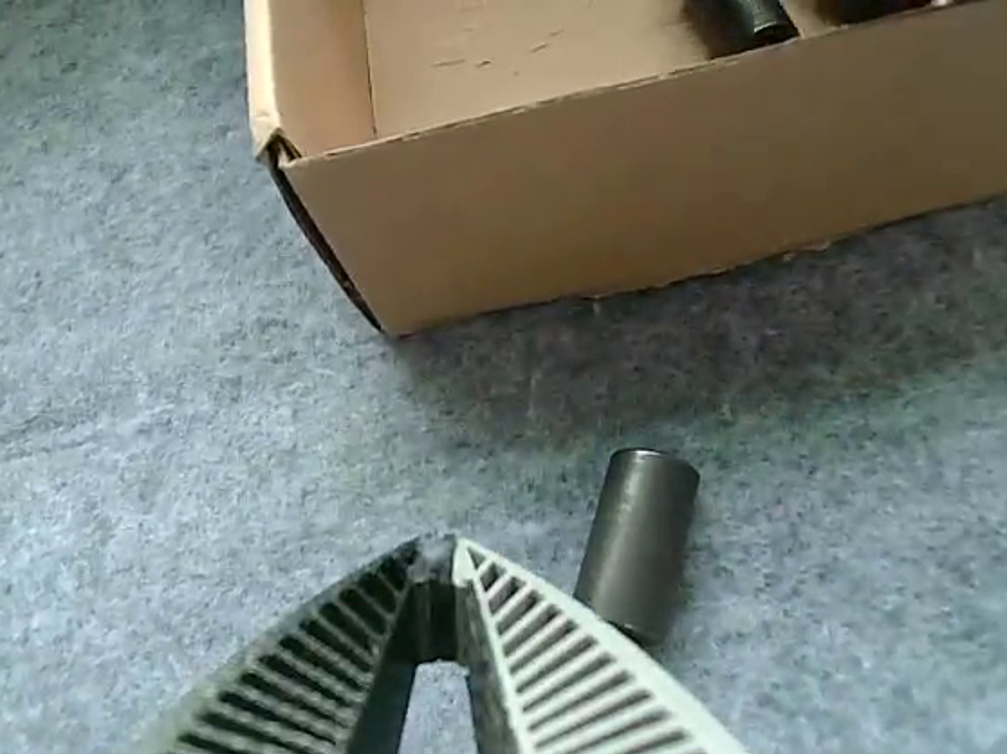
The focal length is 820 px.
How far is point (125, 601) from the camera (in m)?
0.167
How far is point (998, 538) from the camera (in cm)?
14.8
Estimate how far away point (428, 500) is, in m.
0.164
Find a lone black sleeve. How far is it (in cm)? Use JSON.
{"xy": [641, 538], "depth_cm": 14.7}
